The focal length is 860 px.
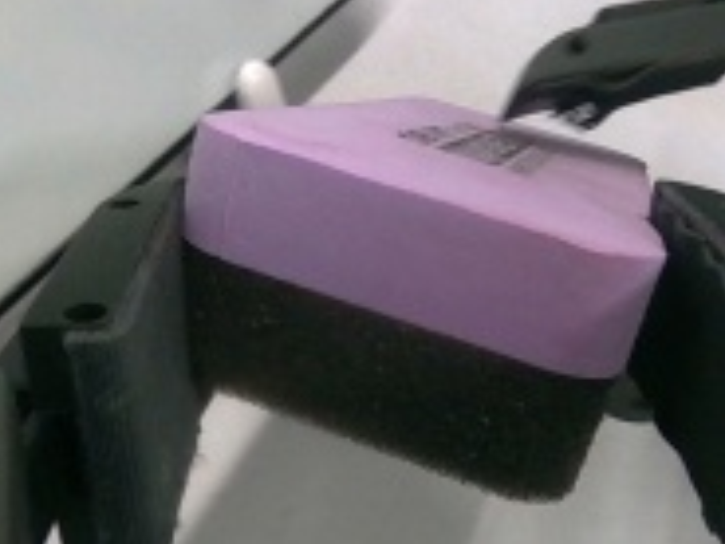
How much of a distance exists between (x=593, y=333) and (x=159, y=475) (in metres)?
0.047

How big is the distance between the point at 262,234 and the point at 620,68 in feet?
0.245

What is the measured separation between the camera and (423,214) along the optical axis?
0.091 m

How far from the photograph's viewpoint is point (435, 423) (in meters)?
0.095

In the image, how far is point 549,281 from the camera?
0.291ft

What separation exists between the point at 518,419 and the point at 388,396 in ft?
0.048

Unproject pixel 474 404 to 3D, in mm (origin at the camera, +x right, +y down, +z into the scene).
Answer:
(12, 15, 94)

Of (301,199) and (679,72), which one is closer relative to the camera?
(301,199)

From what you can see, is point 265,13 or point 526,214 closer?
point 526,214

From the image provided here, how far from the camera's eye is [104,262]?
8.9cm

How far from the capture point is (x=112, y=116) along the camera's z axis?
17.2 centimetres

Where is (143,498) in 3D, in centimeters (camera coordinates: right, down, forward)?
(-2.1, 2.2, 8.2)

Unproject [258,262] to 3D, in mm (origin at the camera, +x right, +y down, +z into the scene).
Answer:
(-12, -1, 97)

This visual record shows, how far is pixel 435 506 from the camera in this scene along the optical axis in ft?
0.662

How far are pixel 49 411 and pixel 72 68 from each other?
0.099 m

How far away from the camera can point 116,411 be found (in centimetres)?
7.7

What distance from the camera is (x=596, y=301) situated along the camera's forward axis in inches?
3.47

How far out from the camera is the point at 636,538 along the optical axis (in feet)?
0.734

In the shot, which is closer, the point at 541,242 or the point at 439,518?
the point at 541,242

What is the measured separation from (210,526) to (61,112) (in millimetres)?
87

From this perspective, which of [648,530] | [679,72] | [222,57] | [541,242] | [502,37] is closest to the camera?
[541,242]

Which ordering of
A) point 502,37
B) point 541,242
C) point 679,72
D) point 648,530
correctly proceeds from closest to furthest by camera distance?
point 541,242, point 679,72, point 648,530, point 502,37
